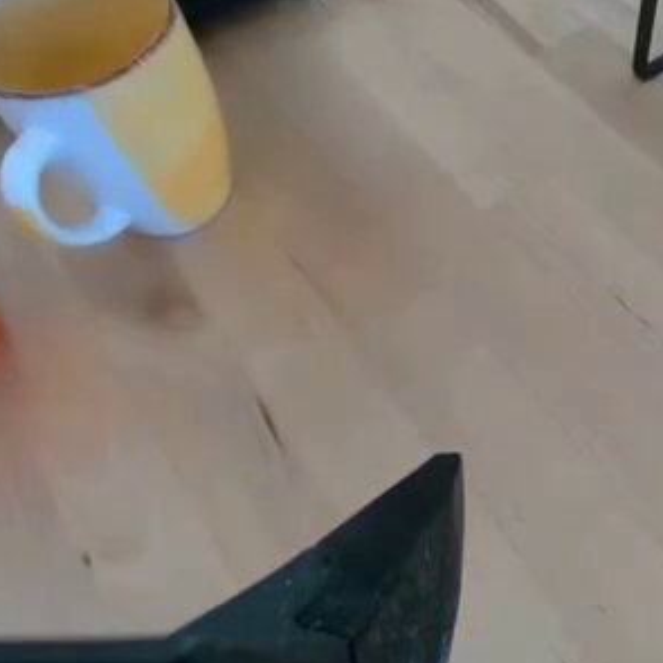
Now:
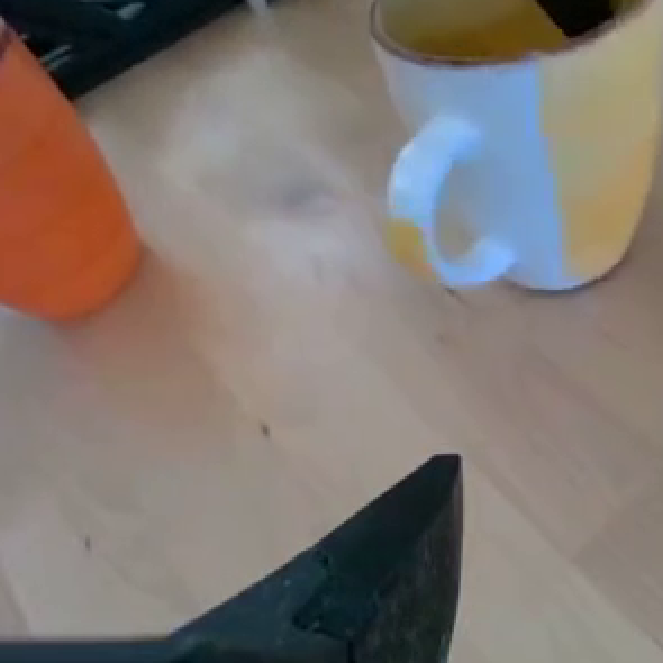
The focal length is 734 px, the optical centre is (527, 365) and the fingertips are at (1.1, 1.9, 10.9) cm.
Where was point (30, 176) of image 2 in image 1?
out of view
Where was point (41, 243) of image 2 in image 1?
out of view
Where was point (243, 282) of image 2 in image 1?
[91, 386]
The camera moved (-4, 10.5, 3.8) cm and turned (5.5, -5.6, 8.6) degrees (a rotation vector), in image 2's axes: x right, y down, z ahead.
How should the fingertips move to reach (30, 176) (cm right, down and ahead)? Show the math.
In image 1: out of view, so can't triangulate
Estimated depth ≈ 26.3 cm
Right of the camera ≈ -18.1 cm
Down from the camera ≈ -6.9 cm
Offset = (right, down, depth) − fingertips = (-18.1, -6.9, 26.3) − (1.1, 1.9, 10.9) = (-19.2, -8.8, 15.4) cm
If I closed now, would that point be between the fingertips? no
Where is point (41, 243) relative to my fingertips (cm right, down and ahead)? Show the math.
In image 1: out of view, so can't triangulate
Estimated depth ≈ 27.9 cm
Right of the camera ≈ -18.7 cm
Down from the camera ≈ -4.7 cm
Offset = (right, down, depth) − fingertips = (-18.7, -4.7, 27.9) − (1.1, 1.9, 10.9) = (-19.8, -6.6, 17.0) cm
If I closed now, would that point be between the fingertips? no
